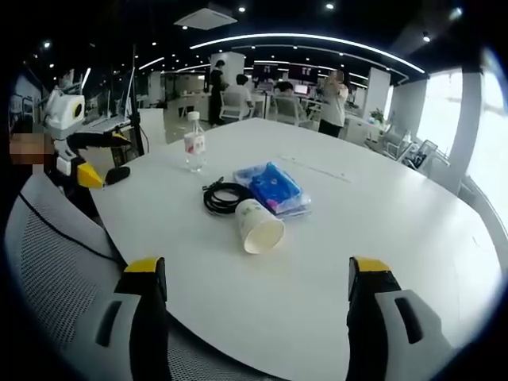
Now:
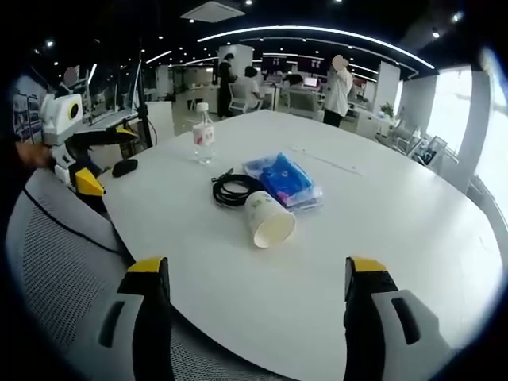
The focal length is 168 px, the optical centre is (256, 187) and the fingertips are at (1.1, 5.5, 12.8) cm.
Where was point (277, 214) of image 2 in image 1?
[266, 221]
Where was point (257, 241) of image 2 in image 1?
[247, 247]
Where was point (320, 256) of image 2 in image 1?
[310, 261]
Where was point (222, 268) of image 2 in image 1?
[214, 274]
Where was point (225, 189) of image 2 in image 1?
[216, 197]
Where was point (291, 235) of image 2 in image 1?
[280, 241]
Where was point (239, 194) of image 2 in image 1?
[229, 202]
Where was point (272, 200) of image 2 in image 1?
[262, 208]
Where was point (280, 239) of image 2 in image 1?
[270, 245]
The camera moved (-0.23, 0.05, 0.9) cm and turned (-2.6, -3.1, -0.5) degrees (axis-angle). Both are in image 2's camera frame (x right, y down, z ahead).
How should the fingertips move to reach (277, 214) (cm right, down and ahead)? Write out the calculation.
In image 1: (266, 221)
Lens distortion: small
With the camera's turn undone = (266, 221) rotated by (2.6, 3.1, 0.5) degrees = (275, 213)
Shift in x = 275 - 277 = -2 px, too small to triangulate
Depth by eye ≈ 24.3 cm
Right of the camera = (x - centre x) * depth / focal length = (277 - 256) * 24.3 / 168 = 3.0 cm
Down from the camera = (y - centre y) * depth / focal length = (214 - 187) * 24.3 / 168 = 3.9 cm
Offset = (right, down, depth) - fingertips = (3.0, 3.9, 24.3) - (1.1, 5.5, 12.8) = (1.9, -1.6, 11.5) cm
Between the fingers? no
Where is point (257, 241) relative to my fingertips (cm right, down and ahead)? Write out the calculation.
In image 1: (247, 247)
Lens distortion: small
With the camera's turn undone = (247, 247) rotated by (2.6, 3.1, 0.5) degrees = (256, 238)
Shift in y = 238 - 241 = -3 px, too small to triangulate
Depth by eye ≈ 25.4 cm
Right of the camera ≈ 0.2 cm
Down from the camera ≈ 8.6 cm
Offset = (right, down, depth) - fingertips = (0.2, 8.6, 25.4) - (1.1, 5.5, 12.8) = (-0.9, 3.1, 12.6) cm
Between the fingers? no
